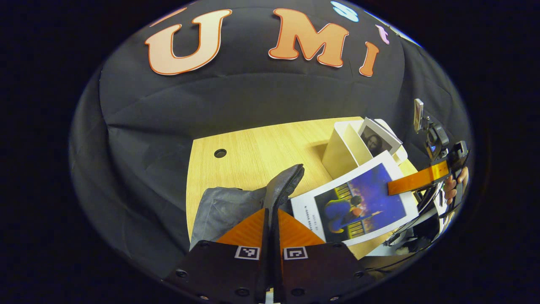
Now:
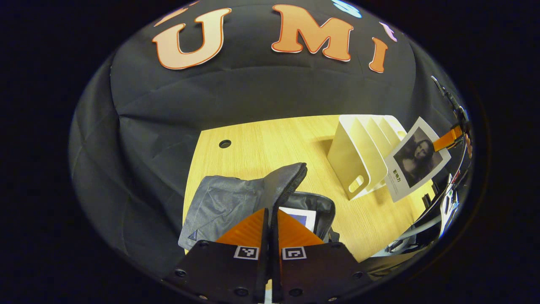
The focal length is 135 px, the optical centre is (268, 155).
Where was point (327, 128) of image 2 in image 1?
[319, 133]
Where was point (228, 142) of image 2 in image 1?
[223, 151]
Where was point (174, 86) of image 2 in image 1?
[165, 93]
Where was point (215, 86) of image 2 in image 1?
[209, 93]
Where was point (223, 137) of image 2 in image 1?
[217, 146]
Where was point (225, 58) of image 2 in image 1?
[221, 63]
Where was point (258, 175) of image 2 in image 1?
[259, 184]
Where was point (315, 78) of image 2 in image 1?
[308, 85]
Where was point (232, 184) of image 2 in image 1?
[236, 195]
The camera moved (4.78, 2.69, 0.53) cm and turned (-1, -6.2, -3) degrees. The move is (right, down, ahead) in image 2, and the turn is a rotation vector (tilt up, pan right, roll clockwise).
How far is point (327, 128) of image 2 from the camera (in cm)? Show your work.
In image 1: (319, 133)
Lens distortion: too large to triangulate
Depth by eye ~ 64.8 cm
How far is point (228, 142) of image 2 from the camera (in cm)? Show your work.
In image 1: (223, 151)
Lens distortion: small
Corrected for the turn = (223, 151) rotated by (1, 6.2, 3) degrees = (239, 147)
Parallax in x = 239 - 228 = 11 px
Pixels from centre = 239 - 268 = -29 px
Depth = (focal length * move right - pixels from centre * move ahead) / parallax = (135 * 4.78 - (-29) * 0.53) / 11 = (645.3 - (-15.37)) / 11 = 660.67 / 11 = 60.1 cm
